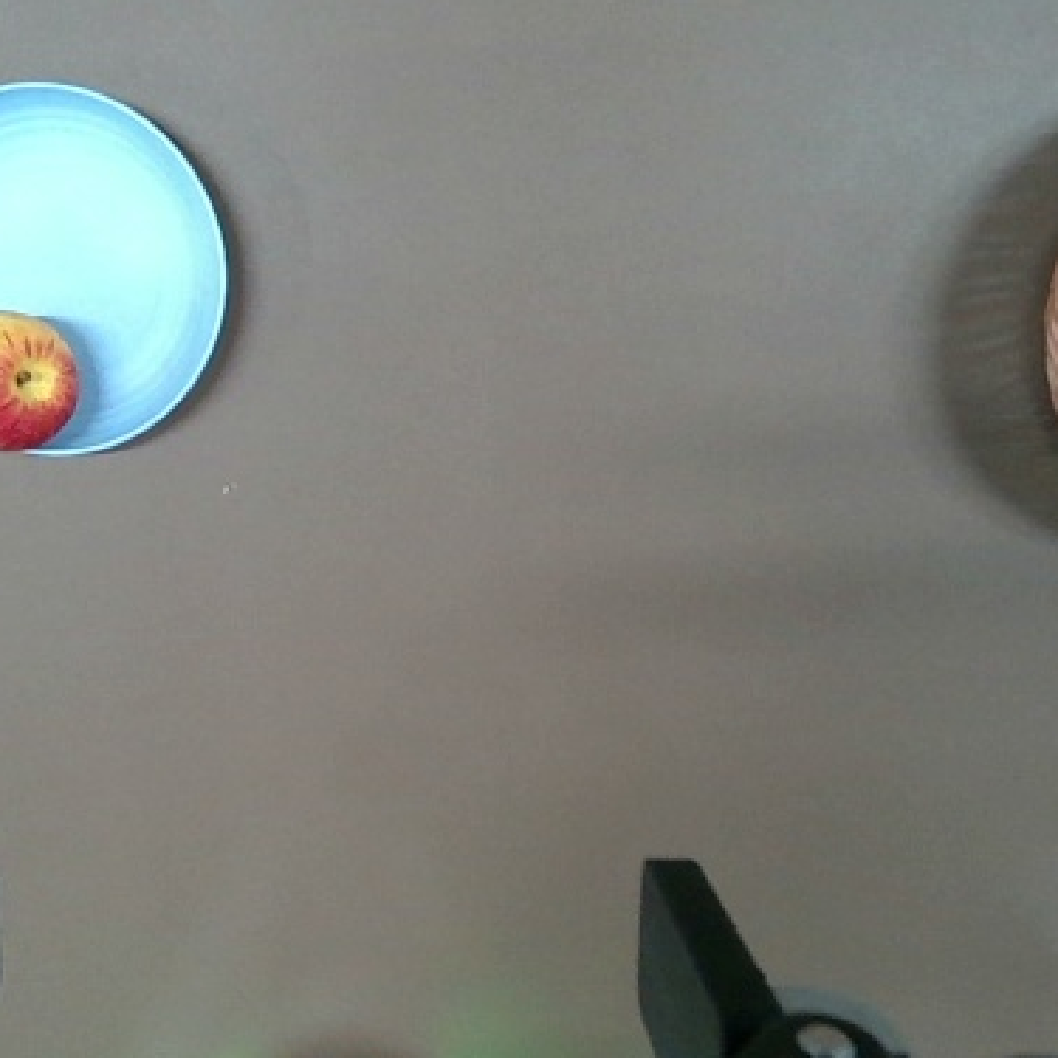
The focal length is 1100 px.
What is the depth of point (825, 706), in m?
0.65
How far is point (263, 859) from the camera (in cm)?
68.2
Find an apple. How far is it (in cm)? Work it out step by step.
Pixel: (1, 373)
Endpoints: (5, 311), (5, 450)
Size in the image = 450 - 311 = 139 px
True size ≈ 7.3 cm
Depth = focal length × true size / size in the image = 1100 × 7.3 / 139 = 57.8 cm
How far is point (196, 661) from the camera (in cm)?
65.8
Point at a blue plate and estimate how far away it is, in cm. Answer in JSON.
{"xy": [38, 198], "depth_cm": 60.1}
